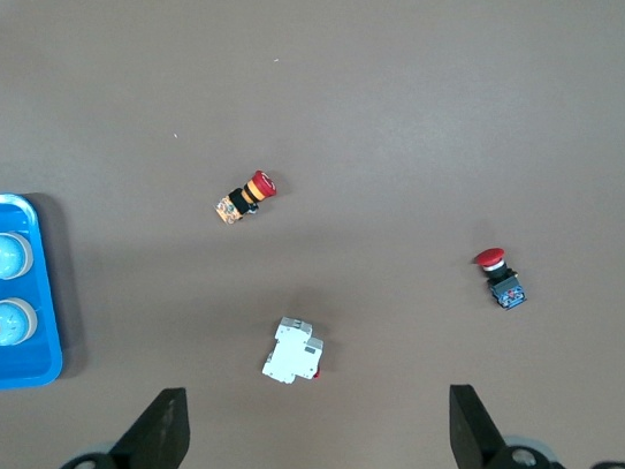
Query: Sweeping a vertical line from the image's left edge toward its right, would it reach the white moulded circuit breaker before the red-capped pushbutton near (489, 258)?
Result: yes
Query: Pushing the red-capped pushbutton from its left side in the image, would it travel toward the edge or the middle of the photo?
Result: the edge
Query: In an upside-down mirrored copy of this picture, flipped only top to bottom, which half holds the part of the tray near (29, 363): right or left?
Result: left
